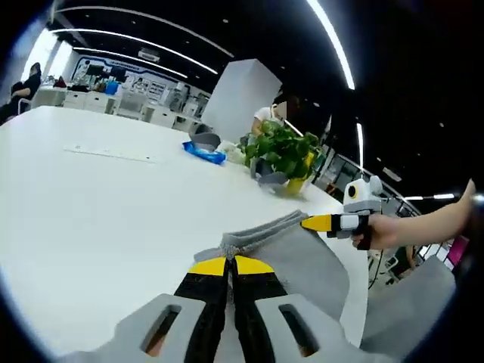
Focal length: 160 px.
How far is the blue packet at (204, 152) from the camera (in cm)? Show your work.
Physical span ≈ 17.4 cm
Endpoints: (182, 144), (223, 160)
Span in pixels = √((223 − 182)² + (160 − 144)²) = 44 px
Depth = focal length × physical span / span in pixels = 160 × 17.4 / 44 = 63.3 cm
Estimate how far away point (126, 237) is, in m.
0.148
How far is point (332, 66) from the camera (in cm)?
196.4
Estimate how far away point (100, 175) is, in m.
0.212
